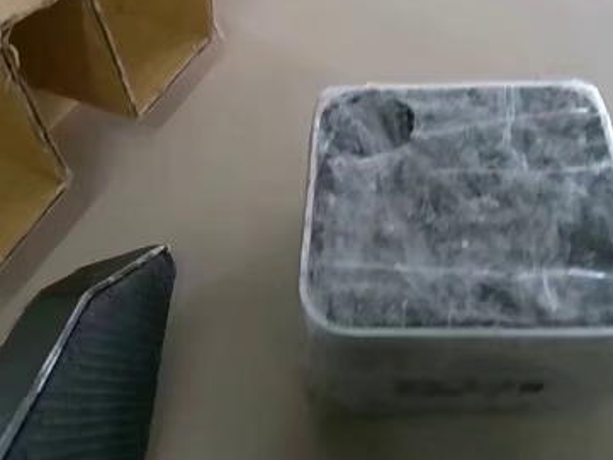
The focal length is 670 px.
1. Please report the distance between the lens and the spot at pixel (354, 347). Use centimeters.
7.5cm.
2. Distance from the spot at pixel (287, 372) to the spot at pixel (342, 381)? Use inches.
0.6in.
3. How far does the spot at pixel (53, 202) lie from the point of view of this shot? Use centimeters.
10.9cm.
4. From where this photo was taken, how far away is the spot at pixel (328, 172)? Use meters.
0.088m.
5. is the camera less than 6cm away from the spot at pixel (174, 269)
Nope.
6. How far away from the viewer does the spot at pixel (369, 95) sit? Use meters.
0.096m.
